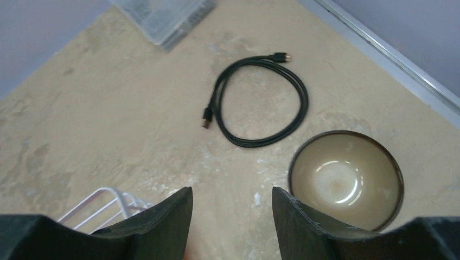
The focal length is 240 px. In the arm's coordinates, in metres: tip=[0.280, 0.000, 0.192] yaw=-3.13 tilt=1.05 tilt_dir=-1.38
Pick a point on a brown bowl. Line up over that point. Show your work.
Brown bowl: pixel (345, 177)
Spot straight below the gripper: (270, 196)
Gap right in the picture ≈ 0.096 m
Gap up in the picture ≈ 0.023 m
Picture right, in the arm's axes = (cos(yaw), sin(yaw)) = (cos(-3.13), sin(-3.13)) = (-1.000, -0.012)
Picture up, in the arm's axes = (-sin(yaw), cos(yaw)) = (0.012, -1.000)
Move = gap right × picture right + gap up × picture up = 0.096 × (-1.000, -0.012) + 0.023 × (0.012, -1.000) = (-0.096, -0.024) m
Target = tip + move = (0.280, 0.000) + (-0.096, -0.024) = (0.184, -0.024) m
Length of the move = √((-0.096)² + (-0.024)²) = 0.099 m
Lined up already (within 0.02 m)? 0.099 ≥ 0.02, so no
